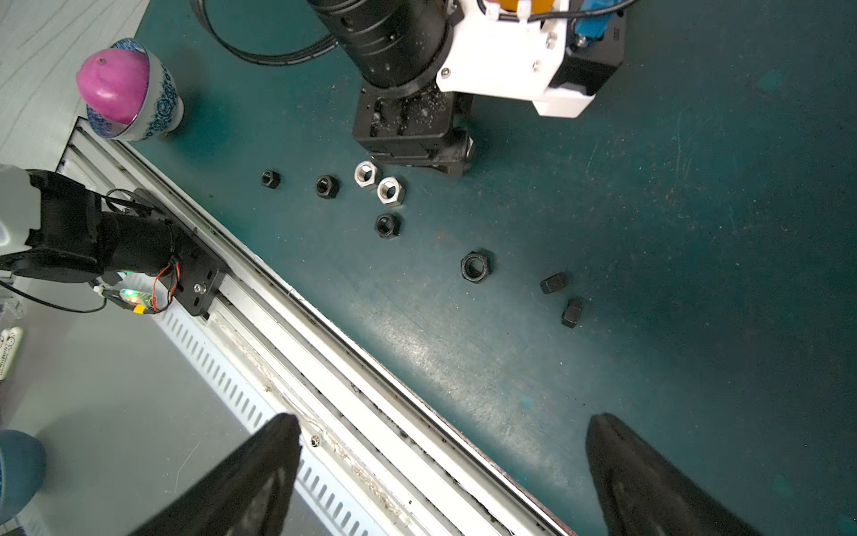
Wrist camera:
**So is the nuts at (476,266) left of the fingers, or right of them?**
Right

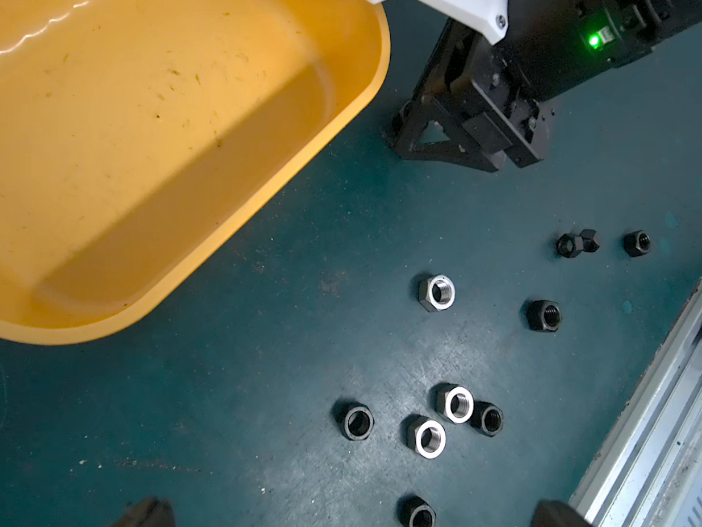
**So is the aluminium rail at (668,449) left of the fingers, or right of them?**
Right

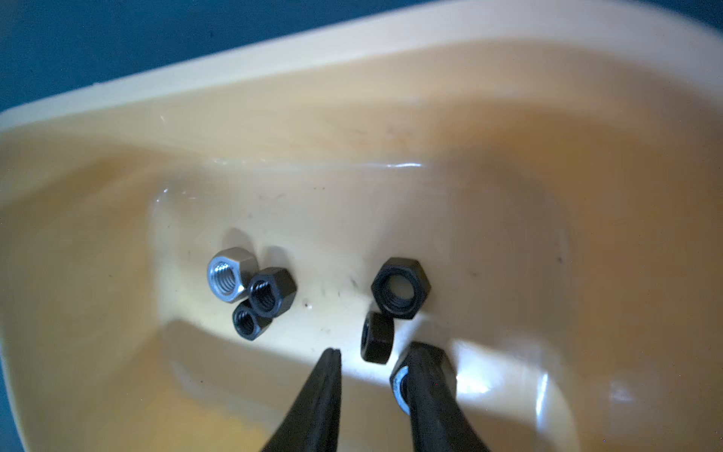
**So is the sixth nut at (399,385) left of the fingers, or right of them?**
Right

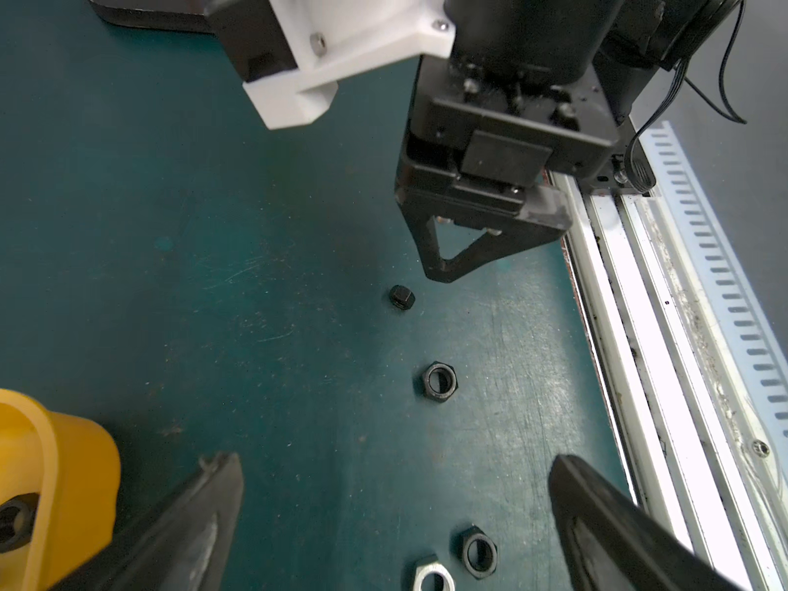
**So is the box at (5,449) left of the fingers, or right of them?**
Left

